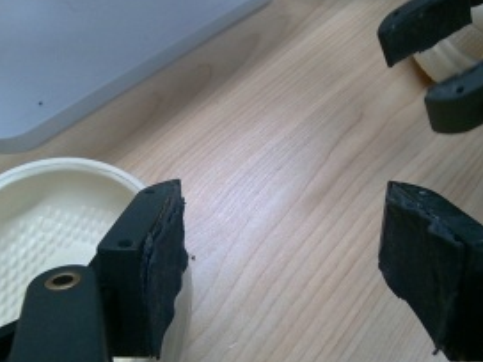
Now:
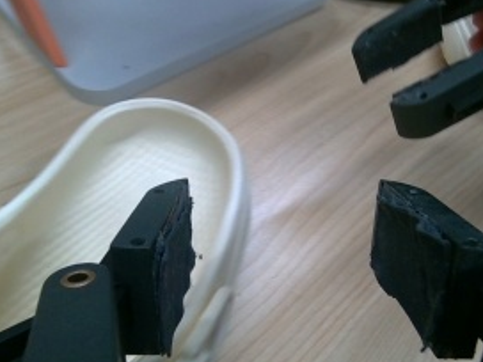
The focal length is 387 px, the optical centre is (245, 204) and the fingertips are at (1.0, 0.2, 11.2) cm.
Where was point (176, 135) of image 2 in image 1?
[92, 197]
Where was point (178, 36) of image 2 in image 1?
[102, 57]
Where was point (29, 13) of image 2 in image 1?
out of view
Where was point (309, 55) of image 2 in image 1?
[259, 61]
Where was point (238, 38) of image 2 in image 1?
[175, 50]
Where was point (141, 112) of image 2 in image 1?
[41, 178]
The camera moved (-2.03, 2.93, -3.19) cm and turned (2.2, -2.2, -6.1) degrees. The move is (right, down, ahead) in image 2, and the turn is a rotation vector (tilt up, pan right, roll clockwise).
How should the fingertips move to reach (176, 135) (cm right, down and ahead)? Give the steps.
Match in image 1: (92, 197)
Lens distortion: small
Corrected for the turn = (92, 197) rotated by (-2.2, 2.2, 6.1) degrees = (110, 197)
Disparity in x = 110 − 176 = -66 px
Pixels from centre = 110 − 245 = -135 px
Depth = (focal length × move right − pixels from centre × move ahead) / disparity = (387 × (-2.03) − (-135) × (-3.19)) / (-66) = (-785.61 − 430.65) / (-66) = -1216.26 / (-66) = 18.4 cm
Right of the camera = (x − centre x) × depth / focal length = (176 − 245) × 18.4 / 387 = -3.3 cm
Down from the camera = (y − centre y) × depth / focal length = (135 − 204) × 18.4 / 387 = -3.3 cm
From the fingertips = (right, down, depth) − fingertips = (-3.3, -3.3, 18.4) − (1.0, 0.2, 11.2) = (-4.3, -3.5, 7.2) cm
Is that point where the fingertips would close? no
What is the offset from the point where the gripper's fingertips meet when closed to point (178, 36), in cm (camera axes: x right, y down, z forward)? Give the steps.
Match in image 1: (102, 57)
Lens distortion: small
Corrected for the turn = (102, 57) rotated by (-2.2, 2.2, 6.1) degrees = (136, 62)
Disparity in x = 136 − 178 = -42 px
Pixels from centre = 136 − 245 = -109 px
Depth = (focal length × move right − pixels from centre × move ahead) / disparity = (387 × (-2.03) − (-109) × (-3.19)) / (-42) = (-785.61 − 347.71) / (-42) = -1133.32 / (-42) = 27.0 cm
Right of the camera = (x − centre x) × depth / focal length = (178 − 245) × 27.0 / 387 = -4.7 cm
Down from the camera = (y − centre y) × depth / focal length = (36 − 204) × 27.0 / 387 = -11.7 cm
From the fingertips = (right, down, depth) − fingertips = (-4.7, -11.7, 27.0) − (1.0, 0.2, 11.2) = (-5.7, -11.9, 15.8) cm
Is that point where the fingertips would close? no
